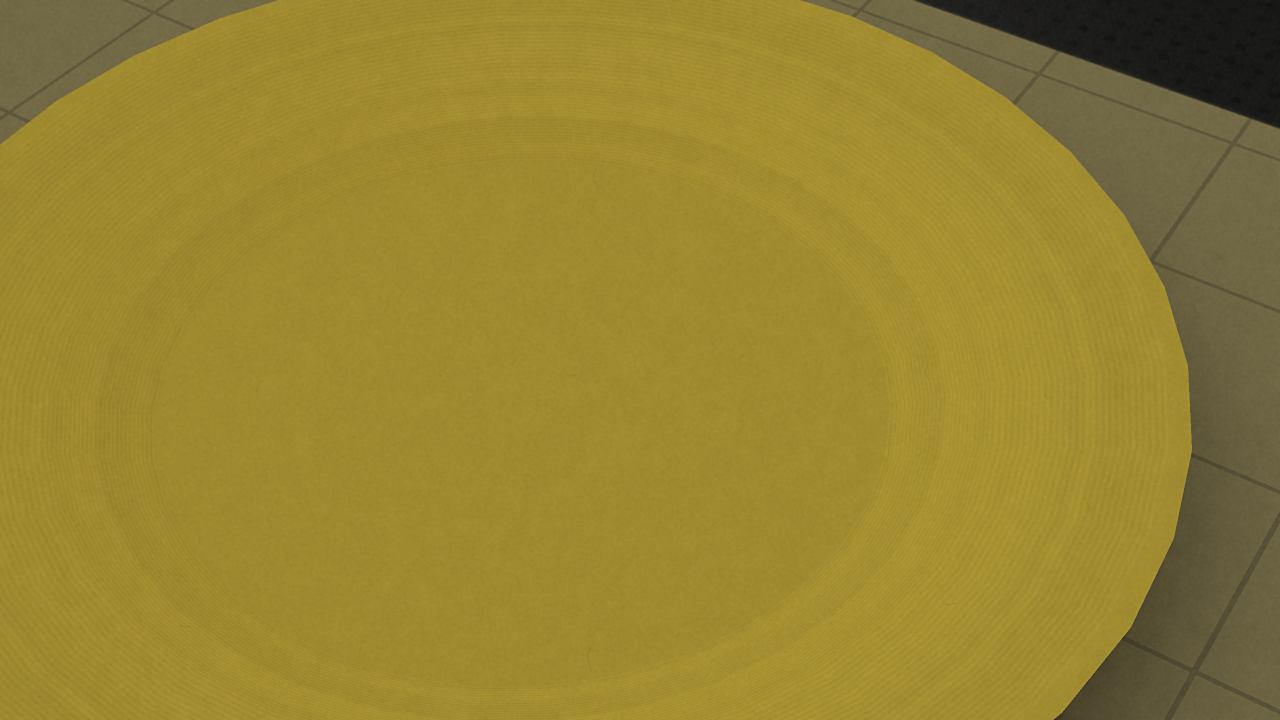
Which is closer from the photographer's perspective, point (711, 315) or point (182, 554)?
point (182, 554)

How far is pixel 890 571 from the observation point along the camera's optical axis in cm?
26.3

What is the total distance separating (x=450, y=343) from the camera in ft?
0.983

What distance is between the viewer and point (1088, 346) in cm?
28.5

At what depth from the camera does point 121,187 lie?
314mm

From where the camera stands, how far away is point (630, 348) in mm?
299

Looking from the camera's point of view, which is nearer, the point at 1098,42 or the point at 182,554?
the point at 182,554

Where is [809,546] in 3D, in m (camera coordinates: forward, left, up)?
(0.271, -0.024, -0.026)

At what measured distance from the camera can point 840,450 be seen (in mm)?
284

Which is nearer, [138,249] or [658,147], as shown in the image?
[138,249]

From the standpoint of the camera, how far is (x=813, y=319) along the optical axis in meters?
0.304

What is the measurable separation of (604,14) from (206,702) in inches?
6.02

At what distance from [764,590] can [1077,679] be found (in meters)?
0.046

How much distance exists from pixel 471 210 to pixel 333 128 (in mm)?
29

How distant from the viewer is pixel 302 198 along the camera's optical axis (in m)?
0.322

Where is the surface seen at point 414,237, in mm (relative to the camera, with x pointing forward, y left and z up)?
(317, 37, 20)

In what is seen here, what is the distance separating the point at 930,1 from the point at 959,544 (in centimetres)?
160.4
